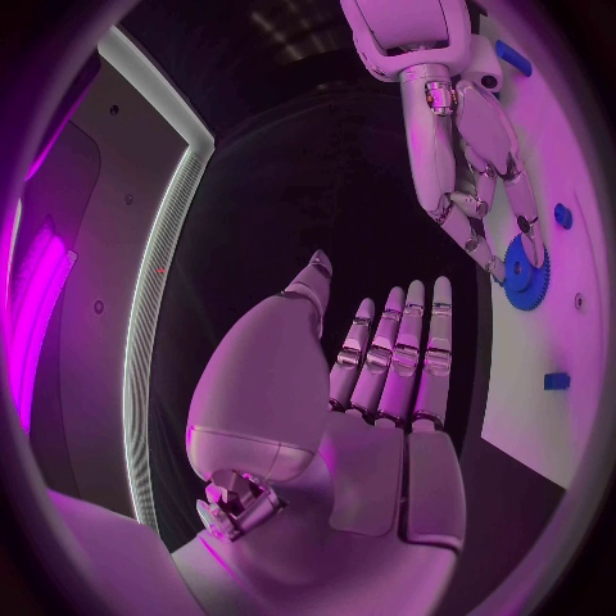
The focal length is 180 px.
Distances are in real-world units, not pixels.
**Tell me the distance between the point at x=168, y=252 and the point at x=177, y=180.**
554 mm

**Looking at this photo, is the point at x=390, y=139 farther from the camera than the point at x=177, y=180? True or false?**
false

**How far away from the viewer does the point at x=168, y=252 sit?**
1066 mm

